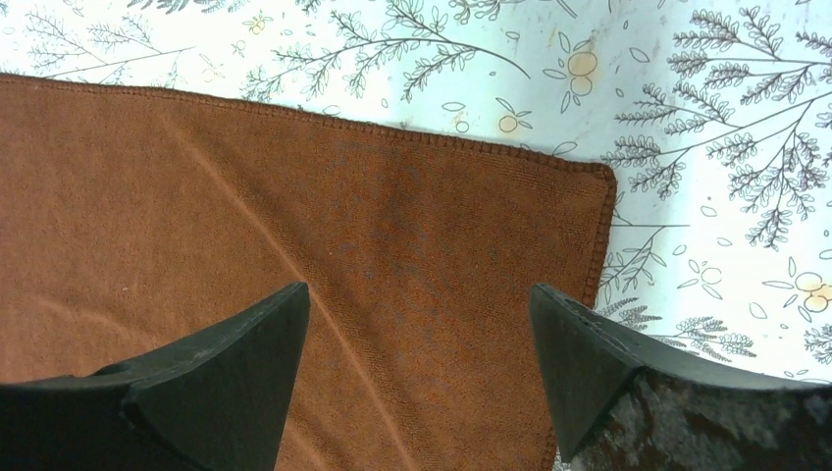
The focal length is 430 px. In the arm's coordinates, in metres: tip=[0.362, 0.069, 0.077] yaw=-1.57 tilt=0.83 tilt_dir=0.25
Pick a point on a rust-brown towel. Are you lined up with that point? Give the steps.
Rust-brown towel: at (188, 200)
Where the gripper would land, going straight down: (455, 261)
Error right in the picture ~ -0.166 m
Error up in the picture ~ 0.031 m
Picture right, in the arm's axes = (cos(yaw), sin(yaw)) = (cos(-1.57), sin(-1.57)) = (0.001, -1.000)
Picture up, in the arm's axes = (-sin(yaw), cos(yaw)) = (1.000, 0.001)
Move = error right * picture right + error up * picture up = -0.166 * (0.001, -1.000) + 0.031 * (1.000, 0.001) = (0.031, 0.166) m
New position = tip + move = (0.362, 0.069) + (0.031, 0.166) = (0.393, 0.235) m
Length of the move = sqrt(0.031**2 + 0.166**2) = 0.169 m
Lined up (within 0.02 m)? 0.169 >= 0.02, so no
